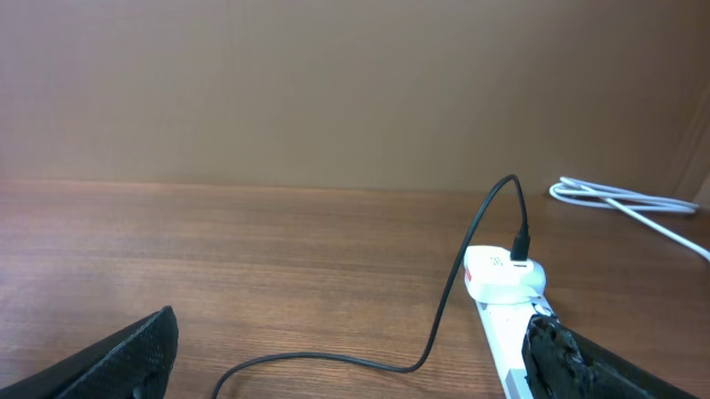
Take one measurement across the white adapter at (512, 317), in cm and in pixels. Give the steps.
Actual size ≈ 6.5 cm
Edges: (483, 328), (548, 305)
Size in pixels = √((548 − 483)² + (328 − 305)²) = 69 px
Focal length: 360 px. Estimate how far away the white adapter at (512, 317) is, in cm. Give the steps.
Depth = focal length × actual size ÷ size in pixels = 360 × 6.5 ÷ 69 = 33.9 cm
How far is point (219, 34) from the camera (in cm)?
54.7
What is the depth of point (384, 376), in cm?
29.7
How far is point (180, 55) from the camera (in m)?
0.56
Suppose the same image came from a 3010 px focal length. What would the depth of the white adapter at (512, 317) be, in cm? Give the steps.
Depth = focal length × actual size ÷ size in pixels = 3010 × 6.5 ÷ 69 = 283.6 cm
